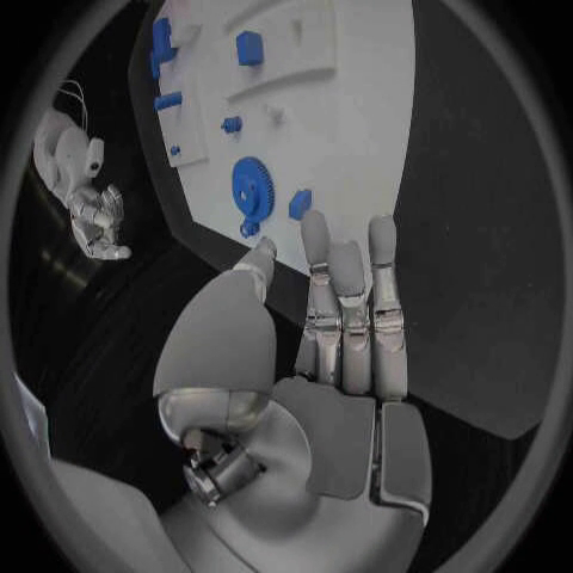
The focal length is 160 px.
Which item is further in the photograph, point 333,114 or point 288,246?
point 288,246

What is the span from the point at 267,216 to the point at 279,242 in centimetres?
3.4

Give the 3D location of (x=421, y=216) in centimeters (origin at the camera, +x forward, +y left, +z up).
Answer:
(10.1, -10.4, 4.4)

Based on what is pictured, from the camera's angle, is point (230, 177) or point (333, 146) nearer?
point (333, 146)

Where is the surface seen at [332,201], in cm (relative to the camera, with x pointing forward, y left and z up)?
(14.6, -4.1, 6.5)

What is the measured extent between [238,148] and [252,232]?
8.8 centimetres

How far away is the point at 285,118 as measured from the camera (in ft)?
0.385

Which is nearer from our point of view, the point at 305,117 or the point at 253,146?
the point at 305,117

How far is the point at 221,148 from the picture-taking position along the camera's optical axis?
0.176m

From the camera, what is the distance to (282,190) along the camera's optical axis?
17.0 cm

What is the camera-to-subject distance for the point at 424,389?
16.9 centimetres

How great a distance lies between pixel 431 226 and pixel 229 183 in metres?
0.234

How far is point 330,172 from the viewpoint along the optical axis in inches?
5.12

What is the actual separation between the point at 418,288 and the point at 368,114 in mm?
127

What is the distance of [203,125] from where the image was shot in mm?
165

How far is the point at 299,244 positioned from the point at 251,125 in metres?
0.122

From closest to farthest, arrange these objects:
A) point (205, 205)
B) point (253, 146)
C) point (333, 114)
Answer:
point (333, 114), point (253, 146), point (205, 205)

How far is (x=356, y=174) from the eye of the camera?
11.8 cm

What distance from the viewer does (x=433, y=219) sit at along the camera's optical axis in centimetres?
9.4

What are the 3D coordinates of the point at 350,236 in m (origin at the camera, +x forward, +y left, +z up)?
(0.155, -0.060, 0.040)

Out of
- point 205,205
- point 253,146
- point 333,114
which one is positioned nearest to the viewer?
point 333,114

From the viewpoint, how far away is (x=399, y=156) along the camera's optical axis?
0.299 ft

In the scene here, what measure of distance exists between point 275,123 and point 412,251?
155 mm
